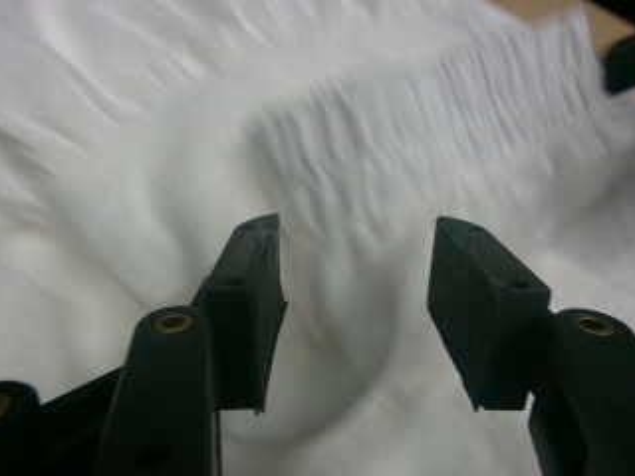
Question: Could you estimate how far the cloth located at (96, 149) is from the camera, in millimeters? Answer in a sentence.
Answer: In camera coordinates, the cloth located at (96, 149) has a depth of 214 mm.

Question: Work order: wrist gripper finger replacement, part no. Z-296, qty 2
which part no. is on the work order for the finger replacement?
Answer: Z-296

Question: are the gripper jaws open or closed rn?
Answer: open

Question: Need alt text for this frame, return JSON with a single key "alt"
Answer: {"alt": "Wrist camera view of two black gripper fingers over rumpled white fabric with a gathered band"}

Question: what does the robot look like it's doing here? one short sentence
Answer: It seems to be handling a piece of white fabric with its gripper.

